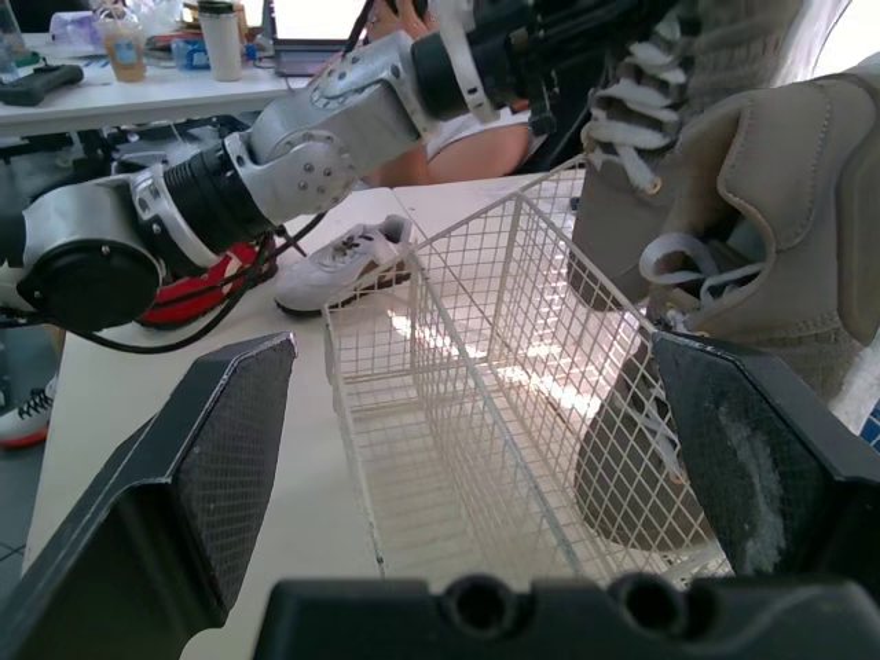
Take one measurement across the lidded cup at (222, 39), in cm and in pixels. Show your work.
Real size ≈ 7.6 cm
Endpoints: (205, 42), (241, 36)
Apparent size = √((241 - 205)² + (42 - 36)²) = 36 px
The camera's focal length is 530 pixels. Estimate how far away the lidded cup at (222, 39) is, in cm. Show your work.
Depth = focal length × real size / apparent size = 530 × 7.6 / 36 = 111.9 cm
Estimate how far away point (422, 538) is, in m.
0.356
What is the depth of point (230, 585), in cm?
7.0
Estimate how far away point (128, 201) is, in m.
0.287
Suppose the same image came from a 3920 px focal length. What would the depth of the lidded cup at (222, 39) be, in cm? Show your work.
Depth = focal length × real size / apparent size = 3920 × 7.6 / 36 = 827.6 cm
